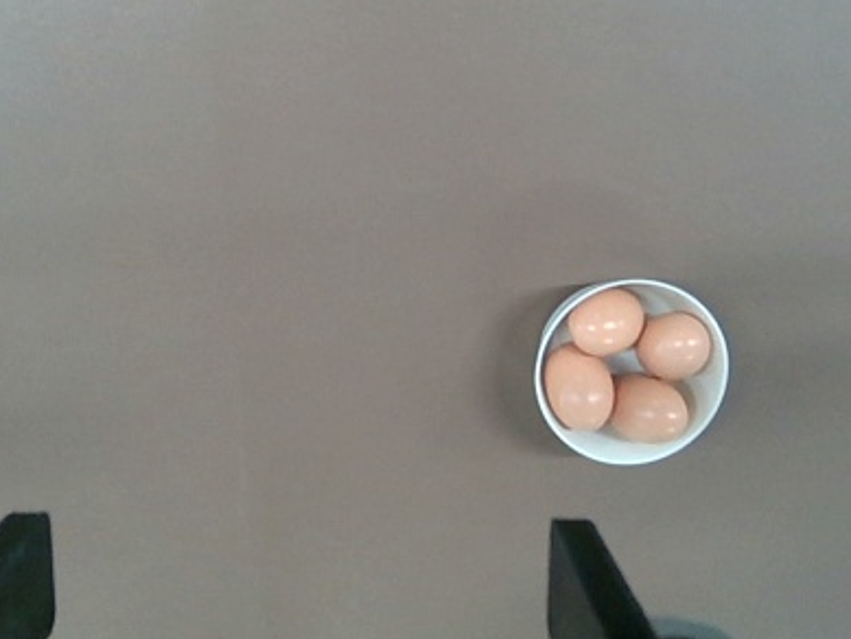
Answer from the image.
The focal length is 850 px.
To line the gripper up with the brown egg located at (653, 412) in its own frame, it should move 190 mm right and 92 mm down.
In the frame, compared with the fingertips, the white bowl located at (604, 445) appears higher.
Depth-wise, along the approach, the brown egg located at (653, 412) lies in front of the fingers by 340 mm.
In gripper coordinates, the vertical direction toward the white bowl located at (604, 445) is down.
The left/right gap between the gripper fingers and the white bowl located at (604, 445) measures 165 mm right.
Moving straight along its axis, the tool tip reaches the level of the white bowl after 355 mm.
